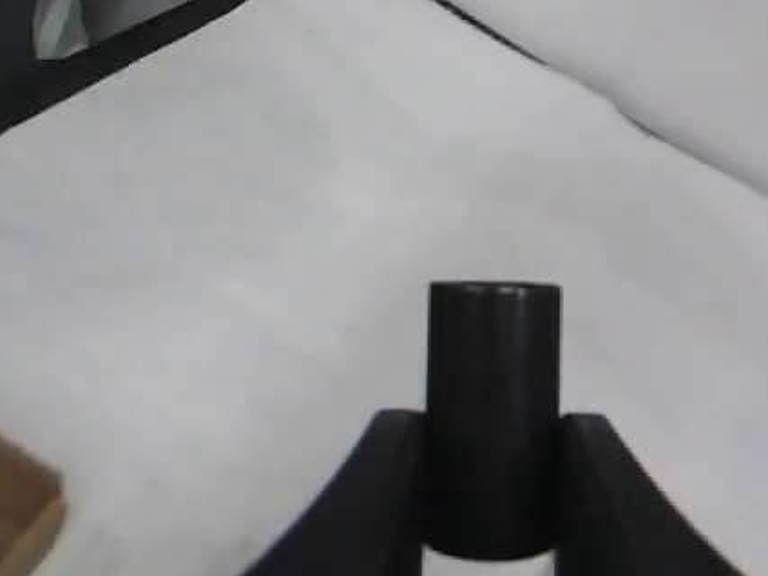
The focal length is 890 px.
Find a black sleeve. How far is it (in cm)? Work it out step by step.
Position in the image: (495, 343)
Opposite edges: (489, 560), (494, 283)
Size in the image = √((494 - 489)² + (560 - 283)²) = 277 px
Actual size ≈ 3.3 cm
Distance = focal length × actual size / size in the image = 890 × 3.3 / 277 = 10.6 cm
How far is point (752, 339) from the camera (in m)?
0.623
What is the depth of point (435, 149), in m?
0.639
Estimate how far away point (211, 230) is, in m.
0.524
